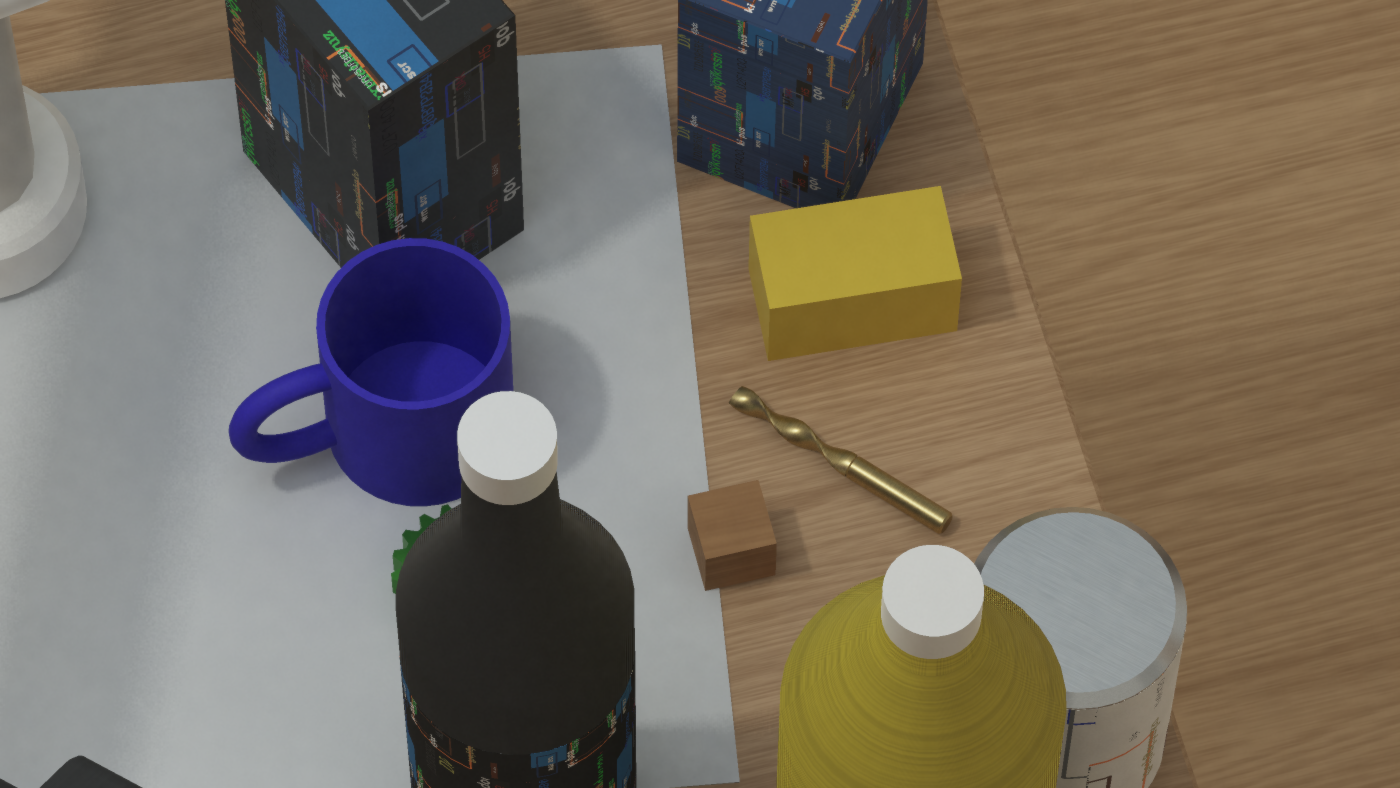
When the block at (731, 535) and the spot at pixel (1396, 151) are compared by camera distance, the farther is the spot at pixel (1396, 151).
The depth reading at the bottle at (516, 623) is 1.93 meters.
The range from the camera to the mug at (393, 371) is 2.21 meters.
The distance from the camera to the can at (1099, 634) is 2.05 meters.
